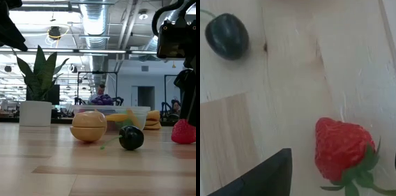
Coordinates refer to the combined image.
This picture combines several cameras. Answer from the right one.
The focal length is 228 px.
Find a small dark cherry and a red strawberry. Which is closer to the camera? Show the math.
Small dark cherry: at (228, 36), depth ≈ 12.7 cm
Red strawberry: at (339, 152), depth ≈ 10.3 cm
Depths: 10.3 < 12.7
Closer to the camera: red strawberry
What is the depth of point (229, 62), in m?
0.146
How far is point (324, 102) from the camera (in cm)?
13.7
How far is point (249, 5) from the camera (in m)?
0.148
